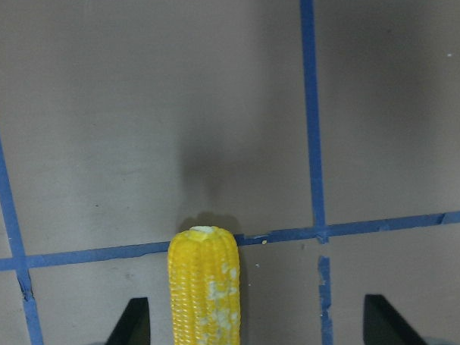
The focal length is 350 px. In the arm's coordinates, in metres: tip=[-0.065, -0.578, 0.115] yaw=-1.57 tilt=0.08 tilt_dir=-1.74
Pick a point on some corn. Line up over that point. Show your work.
Corn: at (203, 252)
Spot straight below the gripper: (235, 244)
Offset right in the picture: about -0.023 m
Offset up in the picture: about -0.002 m
Picture right, in the arm's axes = (cos(yaw), sin(yaw)) = (cos(-1.57), sin(-1.57)) = (0.001, -1.000)
Picture up, in the arm's axes = (-sin(yaw), cos(yaw)) = (1.000, 0.001)
Move = offset right * picture right + offset up * picture up = -0.023 * (0.001, -1.000) + (-0.002) * (1.000, 0.001) = (-0.002, 0.023) m
Target = tip + move = (-0.065, -0.578) + (-0.002, 0.023) = (-0.067, -0.555) m
Distance to move = sqrt((-0.002)^2 + 0.023^2) = 0.023 m
Already lined up (within 0.02 m)? 0.023 >= 0.02, so no
